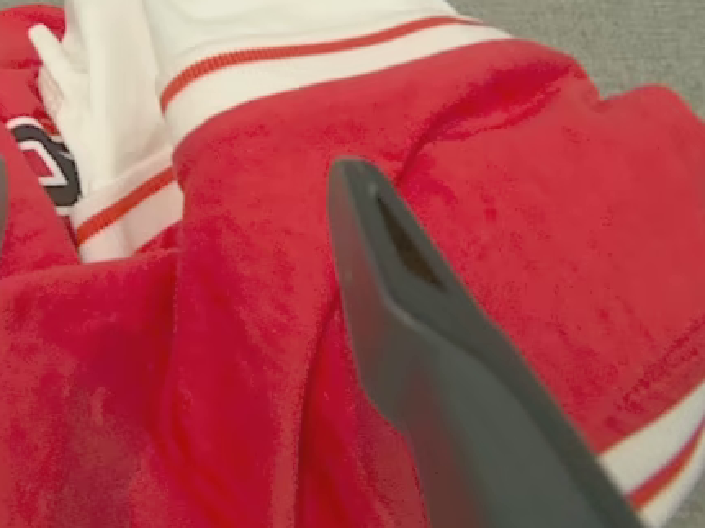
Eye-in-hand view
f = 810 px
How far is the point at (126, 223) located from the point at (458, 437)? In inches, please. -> 3.4
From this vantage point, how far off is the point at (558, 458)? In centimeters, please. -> 7.3
